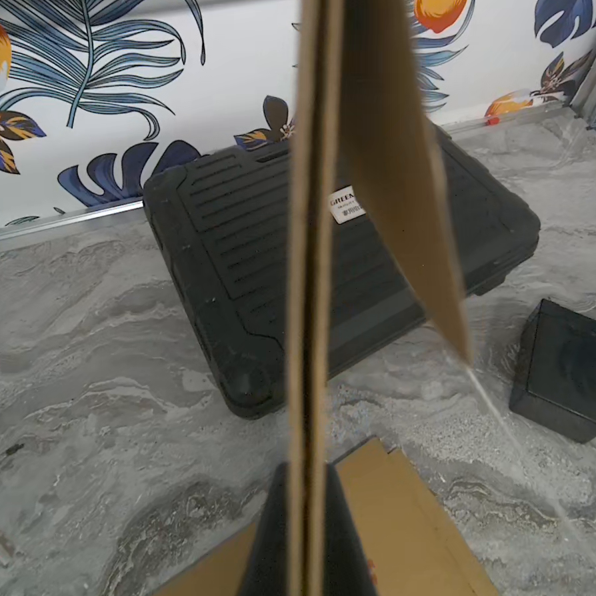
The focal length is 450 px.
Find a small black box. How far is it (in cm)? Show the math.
Location: (561, 388)
Opposite edges: (555, 430), (578, 314)
Size in the image = √((578 - 555)² + (430 - 314)²) = 118 px
Actual size ≈ 10.7 cm
Depth = focal length · actual size / size in the image = 450 · 10.7 / 118 = 40.8 cm
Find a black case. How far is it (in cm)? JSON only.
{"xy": [219, 199], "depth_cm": 47.5}
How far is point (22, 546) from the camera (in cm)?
35.0
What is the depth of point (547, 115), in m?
0.723
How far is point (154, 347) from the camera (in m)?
0.454
